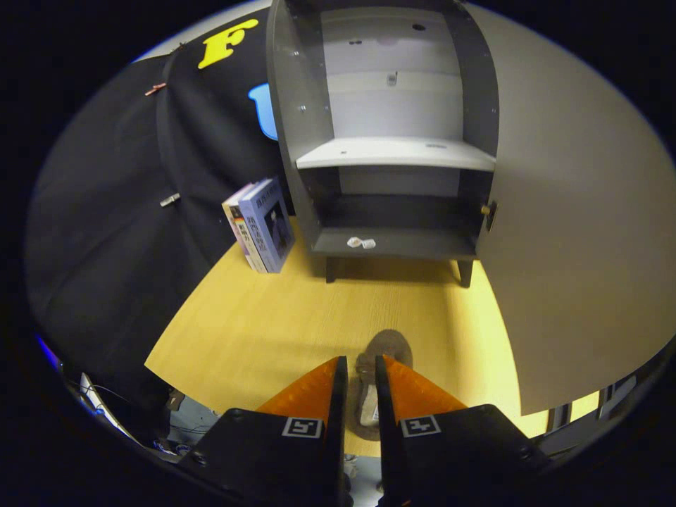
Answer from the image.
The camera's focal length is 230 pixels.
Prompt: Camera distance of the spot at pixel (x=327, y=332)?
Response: 0.430 metres

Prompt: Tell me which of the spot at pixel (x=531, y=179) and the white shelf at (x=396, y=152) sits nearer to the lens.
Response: the spot at pixel (x=531, y=179)

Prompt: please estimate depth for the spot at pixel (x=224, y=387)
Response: 0.338 metres

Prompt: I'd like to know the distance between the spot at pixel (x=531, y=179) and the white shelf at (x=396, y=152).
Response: 0.220 metres

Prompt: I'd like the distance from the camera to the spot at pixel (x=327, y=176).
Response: 0.516 metres

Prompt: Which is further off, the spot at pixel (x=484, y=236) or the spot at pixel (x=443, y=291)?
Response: the spot at pixel (x=443, y=291)

